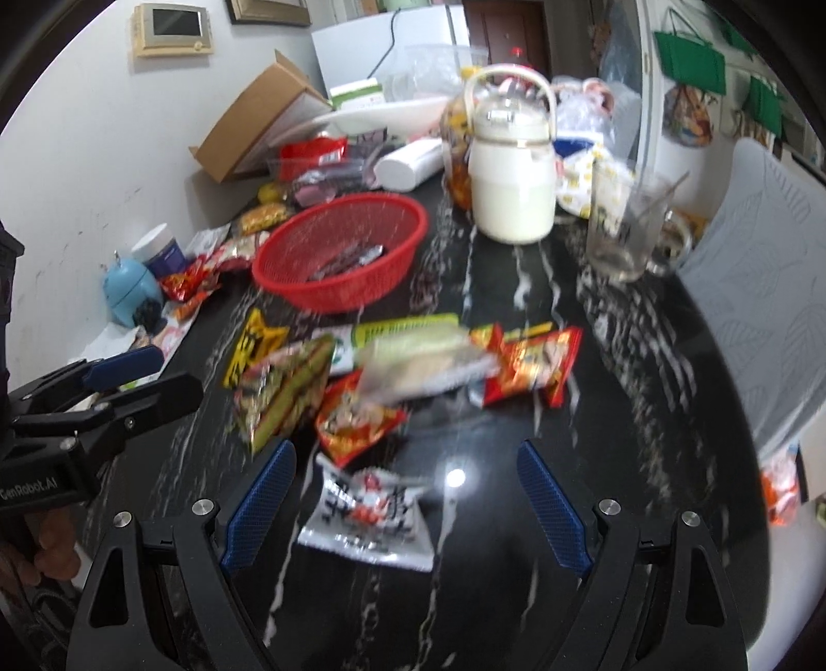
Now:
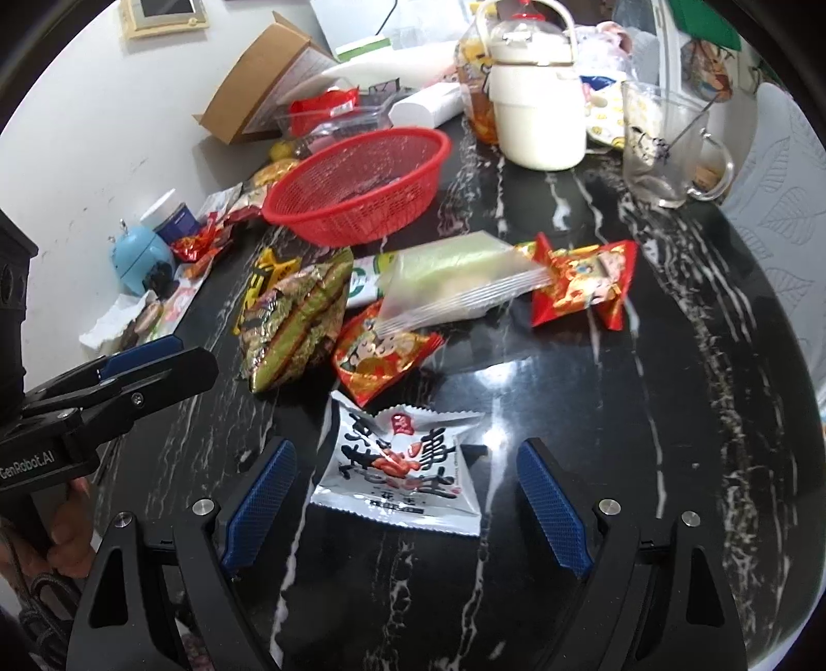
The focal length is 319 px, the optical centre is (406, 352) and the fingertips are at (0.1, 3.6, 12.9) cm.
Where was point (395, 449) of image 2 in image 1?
[367, 503]
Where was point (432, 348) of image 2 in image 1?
[398, 420]
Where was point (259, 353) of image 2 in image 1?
[256, 420]
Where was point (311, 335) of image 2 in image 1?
[298, 404]
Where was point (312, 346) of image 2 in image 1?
[299, 414]
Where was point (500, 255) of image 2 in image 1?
[458, 346]
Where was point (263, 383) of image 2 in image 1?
[259, 444]
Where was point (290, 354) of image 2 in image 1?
[281, 421]
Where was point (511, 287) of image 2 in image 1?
[465, 375]
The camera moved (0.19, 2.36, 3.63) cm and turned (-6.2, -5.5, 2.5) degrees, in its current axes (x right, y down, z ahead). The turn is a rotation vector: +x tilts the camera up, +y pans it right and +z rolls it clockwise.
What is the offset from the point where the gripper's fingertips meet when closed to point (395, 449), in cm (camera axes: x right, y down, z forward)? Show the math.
Same point in image 1: (367, 503)
Lens distortion: too large to triangulate
Estimated depth ≈ 12.9 cm
Right of the camera = (x - centre x) × depth / focal length = (395 - 406) × 12.9 / 319 = -0.4 cm
Down from the camera = (y - centre y) × depth / focal length = (449 - 352) × 12.9 / 319 = 3.9 cm
Offset = (right, down, depth) - fingertips = (-0.4, 3.9, 12.9) - (0.1, 3.6, 12.9) = (-0.5, 0.3, 0.0) cm
Between the fingers? yes
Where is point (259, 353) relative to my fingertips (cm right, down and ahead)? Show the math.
Same point in image 1: (256, 420)
Lens distortion: too large to triangulate
Estimated depth ≈ 14.2 cm
Right of the camera ≈ -7.0 cm
Down from the camera ≈ 0.0 cm
Offset = (right, down, depth) - fingertips = (-7.0, 0.0, 14.2) - (0.1, 3.6, 12.9) = (-7.1, -3.6, 1.3) cm
Between the fingers? no
